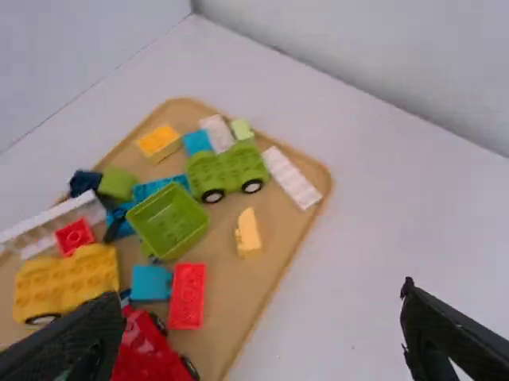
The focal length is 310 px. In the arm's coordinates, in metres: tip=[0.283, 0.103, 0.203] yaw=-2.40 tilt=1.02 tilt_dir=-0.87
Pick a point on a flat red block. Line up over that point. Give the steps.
Flat red block: at (188, 296)
Spot straight below the gripper: (247, 362)
Error right in the picture ≈ -0.061 m
Error up in the picture ≈ 0.058 m
Picture right, in the arm's axes = (cos(yaw), sin(yaw)) = (cos(-2.40), sin(-2.40)) = (-0.737, -0.675)
Picture up, in the arm's axes = (-sin(yaw), cos(yaw)) = (0.675, -0.737)
Move = error right × picture right + error up × picture up = -0.061 × (-0.737, -0.675) + 0.058 × (0.675, -0.737) = (0.084, -0.002) m
New position = tip + move = (0.283, 0.103) + (0.084, -0.002) = (0.367, 0.101) m
Length of the move = √(0.084² + (-0.002)²) = 0.084 m
Lined up before the move (within 0.02 m)? 0.084 ≥ 0.02, so no
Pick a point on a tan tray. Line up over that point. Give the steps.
Tan tray: at (227, 294)
Spot straight below the gripper: (247, 362)
Error right in the picture ≈ -0.023 m
Error up in the picture ≈ 0.064 m
Picture right, in the arm's axes = (cos(yaw), sin(yaw)) = (cos(-2.40), sin(-2.40)) = (-0.737, -0.675)
Picture up, in the arm's axes = (-sin(yaw), cos(yaw)) = (0.675, -0.737)
Move = error right × picture right + error up × picture up = -0.023 × (-0.737, -0.675) + 0.064 × (0.675, -0.737) = (0.060, -0.032) m
New position = tip + move = (0.283, 0.103) + (0.060, -0.032) = (0.343, 0.071) m
Length of the move = √(0.060² + (-0.032)²) = 0.068 m
Lined up before the move (within 0.02 m)? 0.068 ≥ 0.02, so no
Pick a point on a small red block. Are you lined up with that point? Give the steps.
Small red block: at (74, 236)
Spot straight below the gripper: (247, 362)
Error right in the picture ≈ -0.188 m
Error up in the picture ≈ 0.118 m
Picture right, in the arm's axes = (cos(yaw), sin(yaw)) = (cos(-2.40), sin(-2.40)) = (-0.737, -0.675)
Picture up, in the arm's axes = (-sin(yaw), cos(yaw)) = (0.675, -0.737)
Move = error right × picture right + error up × picture up = -0.188 × (-0.737, -0.675) + 0.118 × (0.675, -0.737) = (0.218, 0.040) m
New position = tip + move = (0.283, 0.103) + (0.218, 0.040) = (0.501, 0.143) m
Length of the move = √(0.218² + 0.040²) = 0.222 m
Lined up (within 0.02 m)? 0.222 ≥ 0.02, so no
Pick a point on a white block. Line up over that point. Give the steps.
White block: at (290, 175)
Spot straight below the gripper: (247, 362)
Error right in the picture ≈ 0.050 m
Error up in the picture ≈ 0.209 m
Picture right, in the arm's axes = (cos(yaw), sin(yaw)) = (cos(-2.40), sin(-2.40)) = (-0.737, -0.675)
Picture up, in the arm's axes = (-sin(yaw), cos(yaw)) = (0.675, -0.737)
Move = error right × picture right + error up × picture up = 0.050 × (-0.737, -0.675) + 0.209 × (0.675, -0.737) = (0.104, -0.188) m
New position = tip + move = (0.283, 0.103) + (0.104, -0.188) = (0.387, -0.085) m
Length of the move = √(0.104² + (-0.188)²) = 0.215 m
Lined up before the move (within 0.02 m)? 0.215 ≥ 0.02, so no
